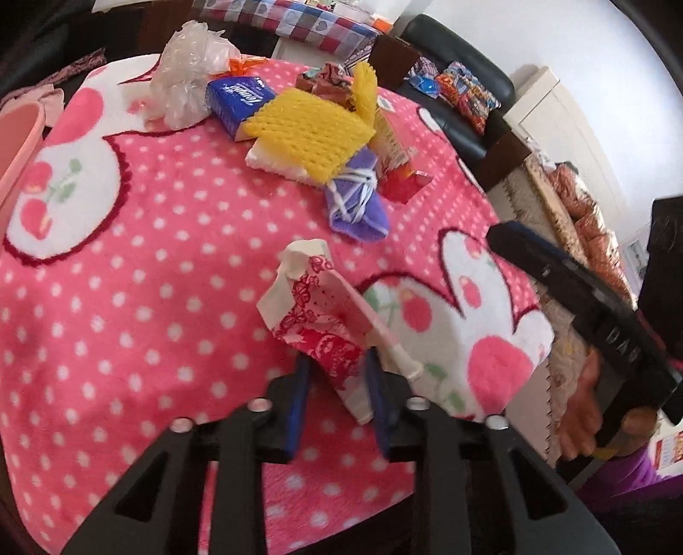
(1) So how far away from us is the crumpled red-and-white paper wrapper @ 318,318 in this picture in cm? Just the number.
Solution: 11.8
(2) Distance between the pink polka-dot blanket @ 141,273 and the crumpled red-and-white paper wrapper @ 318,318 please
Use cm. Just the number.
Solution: 9.6
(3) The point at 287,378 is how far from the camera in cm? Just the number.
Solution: 9.8
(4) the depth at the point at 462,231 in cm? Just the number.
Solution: 26.1
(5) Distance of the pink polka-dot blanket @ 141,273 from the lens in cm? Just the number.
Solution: 10.8
